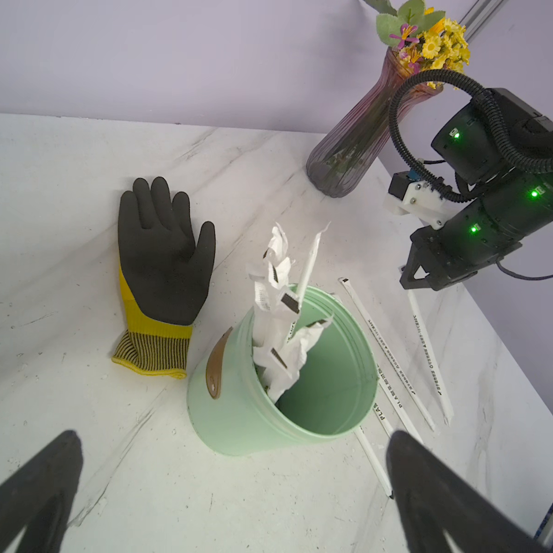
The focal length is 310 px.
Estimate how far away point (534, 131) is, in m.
0.27
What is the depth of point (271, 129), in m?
0.64
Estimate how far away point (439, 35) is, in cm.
39.8
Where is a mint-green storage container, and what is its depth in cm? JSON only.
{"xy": [241, 425], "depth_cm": 22.7}
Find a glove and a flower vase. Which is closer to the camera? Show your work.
Glove: at (167, 263), depth ≈ 36.6 cm
Flower vase: at (342, 156), depth ≈ 53.6 cm
Comparison: 36.6 < 53.6
Closer: glove
